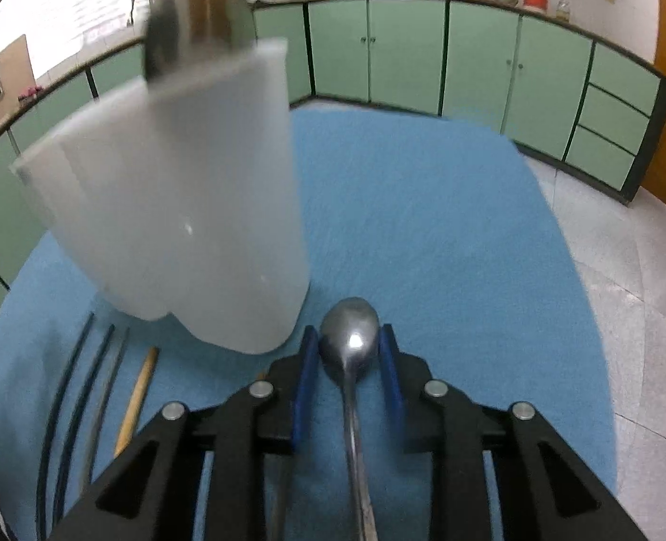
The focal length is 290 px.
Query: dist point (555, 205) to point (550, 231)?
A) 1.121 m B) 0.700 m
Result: A) 1.121 m
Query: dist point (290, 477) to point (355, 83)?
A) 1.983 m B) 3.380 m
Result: A) 1.983 m
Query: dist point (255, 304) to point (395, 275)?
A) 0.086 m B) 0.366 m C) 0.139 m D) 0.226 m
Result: A) 0.086 m
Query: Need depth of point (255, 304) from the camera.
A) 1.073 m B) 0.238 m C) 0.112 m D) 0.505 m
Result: C) 0.112 m
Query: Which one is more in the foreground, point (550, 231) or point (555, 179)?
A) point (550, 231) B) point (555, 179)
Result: A) point (550, 231)
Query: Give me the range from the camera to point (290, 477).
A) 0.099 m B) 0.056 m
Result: A) 0.099 m
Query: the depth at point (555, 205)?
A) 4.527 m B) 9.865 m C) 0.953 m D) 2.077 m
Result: C) 0.953 m
